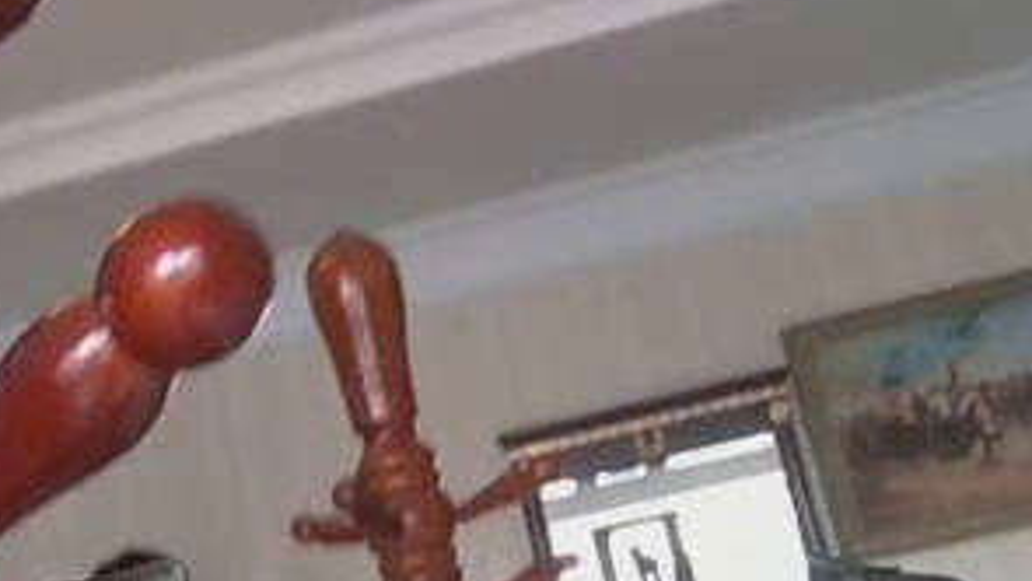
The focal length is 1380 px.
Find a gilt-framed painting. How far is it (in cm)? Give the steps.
Location: (984, 407)
Endpoints: (950, 288), (1008, 526)
Apparent size = sqrt((1008 - 950)^2 + (526 - 288)^2) = 245 px
True size: about 59.6 cm
Depth = focal length * true size / apparent size = 1380 * 59.6 / 245 = 335.7 cm
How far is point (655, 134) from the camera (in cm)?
343.4
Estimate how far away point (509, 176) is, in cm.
348.8
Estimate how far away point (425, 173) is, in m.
3.359
